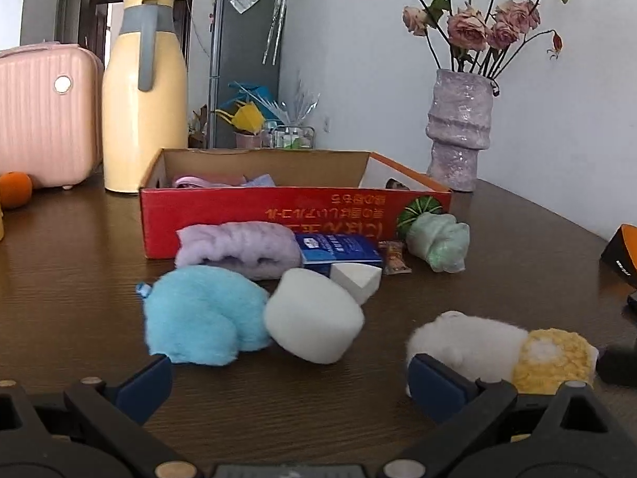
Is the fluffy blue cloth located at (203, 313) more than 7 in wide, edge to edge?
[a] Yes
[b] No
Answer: b
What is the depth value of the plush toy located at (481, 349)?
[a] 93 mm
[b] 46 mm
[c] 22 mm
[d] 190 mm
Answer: d
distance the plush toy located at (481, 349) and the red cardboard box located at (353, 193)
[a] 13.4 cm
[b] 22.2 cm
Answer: b
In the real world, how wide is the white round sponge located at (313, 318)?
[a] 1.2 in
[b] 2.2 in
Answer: b
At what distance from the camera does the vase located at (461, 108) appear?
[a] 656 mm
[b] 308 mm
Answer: a
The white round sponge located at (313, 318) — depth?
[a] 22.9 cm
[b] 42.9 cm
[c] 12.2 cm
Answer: a
